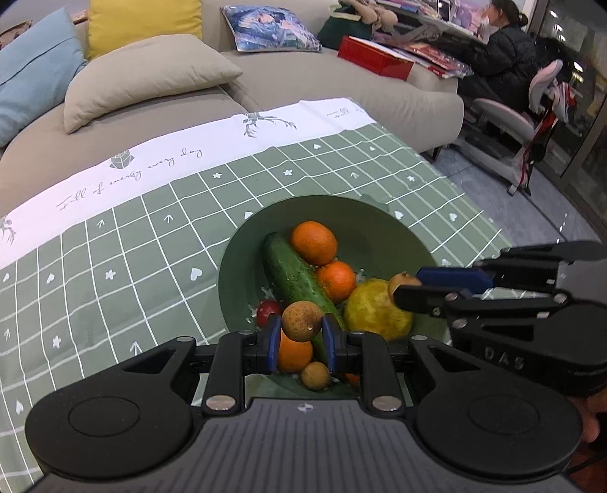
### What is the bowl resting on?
The bowl is resting on a table covered with a green and white cloth.

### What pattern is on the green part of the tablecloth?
It has a grid of white lines with small white shapes such as hearts, stars and arrows.

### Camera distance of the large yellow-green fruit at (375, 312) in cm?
22.9

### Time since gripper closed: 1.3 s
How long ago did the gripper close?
The gripper closed 1.3 seconds ago.

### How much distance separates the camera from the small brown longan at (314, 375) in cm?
21.9

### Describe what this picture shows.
A black gripper holds a small round brown fruit above a green bowl of produce on a cloth-covered table, with a beige sofa and a seated person in the background.

